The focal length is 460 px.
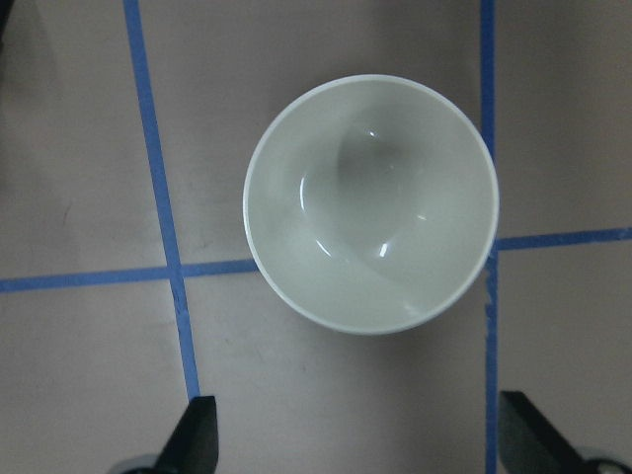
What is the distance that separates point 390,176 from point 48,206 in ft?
0.845

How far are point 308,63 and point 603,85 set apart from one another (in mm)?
214

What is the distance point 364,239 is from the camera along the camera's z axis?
14.15 inches

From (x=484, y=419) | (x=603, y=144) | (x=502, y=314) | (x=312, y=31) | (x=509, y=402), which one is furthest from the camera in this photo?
(x=484, y=419)

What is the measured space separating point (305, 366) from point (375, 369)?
6.0cm

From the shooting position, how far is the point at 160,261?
362mm

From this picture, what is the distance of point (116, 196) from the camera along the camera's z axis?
34.6 cm

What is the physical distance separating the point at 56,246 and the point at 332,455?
29.1 centimetres

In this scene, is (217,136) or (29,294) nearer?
(217,136)

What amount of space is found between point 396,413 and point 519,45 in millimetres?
309

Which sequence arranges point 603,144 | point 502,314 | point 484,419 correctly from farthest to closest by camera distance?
point 484,419, point 502,314, point 603,144

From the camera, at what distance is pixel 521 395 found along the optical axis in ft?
0.443

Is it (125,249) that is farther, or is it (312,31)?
(125,249)

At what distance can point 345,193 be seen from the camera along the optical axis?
349mm

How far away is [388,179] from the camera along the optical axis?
1.138 ft

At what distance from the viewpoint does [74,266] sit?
1.183 ft

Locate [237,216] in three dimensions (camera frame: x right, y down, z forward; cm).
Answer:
(-6.6, -1.4, 35.3)

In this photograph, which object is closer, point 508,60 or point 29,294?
point 508,60

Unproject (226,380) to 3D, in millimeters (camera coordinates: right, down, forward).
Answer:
(-82, 122, 390)

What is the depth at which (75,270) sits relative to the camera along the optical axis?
1.186ft

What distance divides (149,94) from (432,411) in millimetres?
344

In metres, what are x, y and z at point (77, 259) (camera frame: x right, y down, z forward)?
(-0.192, 0.018, 0.359)

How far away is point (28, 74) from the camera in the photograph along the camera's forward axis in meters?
0.320
